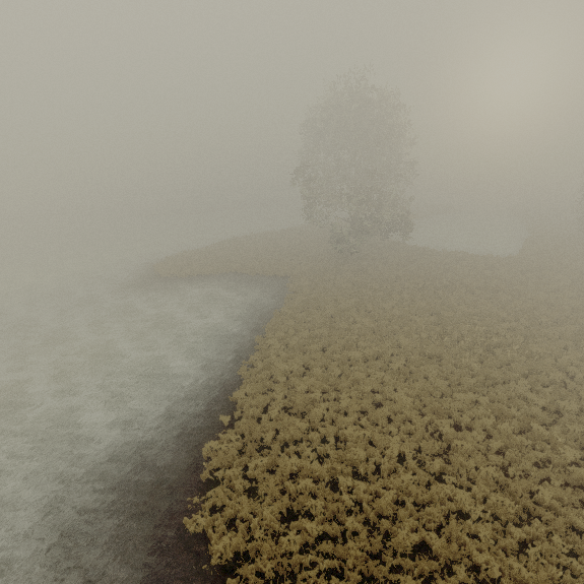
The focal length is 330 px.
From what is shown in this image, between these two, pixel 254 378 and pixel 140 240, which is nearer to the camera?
pixel 254 378

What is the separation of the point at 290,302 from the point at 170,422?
14094 mm

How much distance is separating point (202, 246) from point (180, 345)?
29.9m

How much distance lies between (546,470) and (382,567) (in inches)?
278

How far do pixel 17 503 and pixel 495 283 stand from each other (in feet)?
108

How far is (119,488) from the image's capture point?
38.5ft

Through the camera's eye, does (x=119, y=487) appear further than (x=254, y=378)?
No

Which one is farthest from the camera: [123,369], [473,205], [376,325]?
[473,205]

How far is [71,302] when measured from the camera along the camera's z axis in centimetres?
2973

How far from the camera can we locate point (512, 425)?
12.9 m

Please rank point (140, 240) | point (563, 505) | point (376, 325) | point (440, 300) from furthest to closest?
point (140, 240)
point (440, 300)
point (376, 325)
point (563, 505)

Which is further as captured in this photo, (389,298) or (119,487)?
(389,298)

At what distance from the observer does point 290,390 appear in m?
16.1

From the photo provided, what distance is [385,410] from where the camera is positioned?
13.9 meters

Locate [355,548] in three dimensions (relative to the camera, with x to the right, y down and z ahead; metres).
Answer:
(1.78, 7.12, 8.81)

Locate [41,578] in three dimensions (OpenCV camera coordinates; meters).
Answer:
(-7.13, 8.16, 9.24)

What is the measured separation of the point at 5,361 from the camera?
20759 mm

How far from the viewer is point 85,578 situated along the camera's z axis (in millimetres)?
9138

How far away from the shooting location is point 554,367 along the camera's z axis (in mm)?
15910

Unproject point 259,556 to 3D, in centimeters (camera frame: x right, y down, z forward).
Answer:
(-88, 727, 881)
